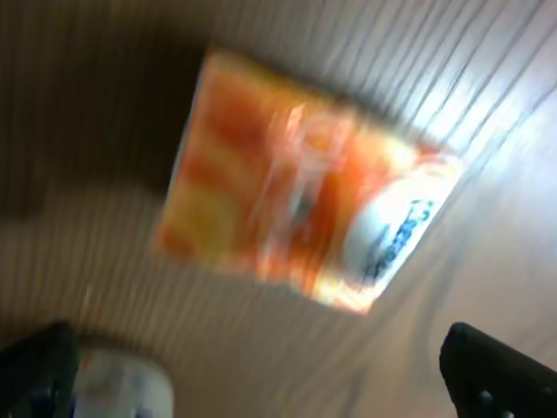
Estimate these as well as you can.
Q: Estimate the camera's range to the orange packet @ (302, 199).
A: 9.4 cm from the camera.
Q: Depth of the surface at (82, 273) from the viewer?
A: That's 13.4 cm.
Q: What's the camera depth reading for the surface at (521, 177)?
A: It's about 13.9 cm away.
